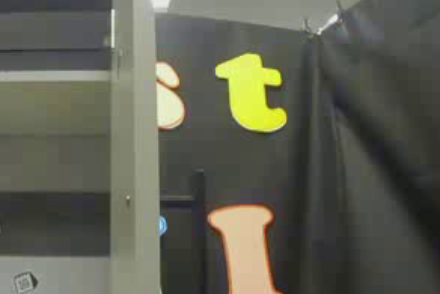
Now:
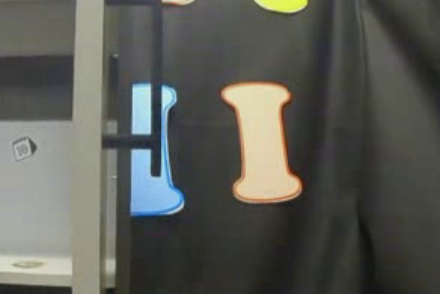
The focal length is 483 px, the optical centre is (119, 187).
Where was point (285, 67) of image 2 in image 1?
[267, 186]
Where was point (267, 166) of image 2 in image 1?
[253, 285]
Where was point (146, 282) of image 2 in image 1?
out of view
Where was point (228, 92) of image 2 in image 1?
[213, 216]
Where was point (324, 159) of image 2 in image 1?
[306, 273]
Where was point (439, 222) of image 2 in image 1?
out of view
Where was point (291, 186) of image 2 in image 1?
out of view
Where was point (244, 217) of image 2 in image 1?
out of view
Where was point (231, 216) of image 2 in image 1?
out of view
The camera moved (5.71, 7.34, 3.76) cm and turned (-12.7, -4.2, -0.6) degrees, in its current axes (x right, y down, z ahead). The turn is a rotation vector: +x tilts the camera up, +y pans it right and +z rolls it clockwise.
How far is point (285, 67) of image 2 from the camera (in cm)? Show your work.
In image 1: (267, 186)
Lens distortion: too large to triangulate
Depth ≈ 109.8 cm
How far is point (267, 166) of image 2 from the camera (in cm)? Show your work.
In image 1: (253, 285)
Lens distortion: too large to triangulate
Depth ≈ 106.9 cm
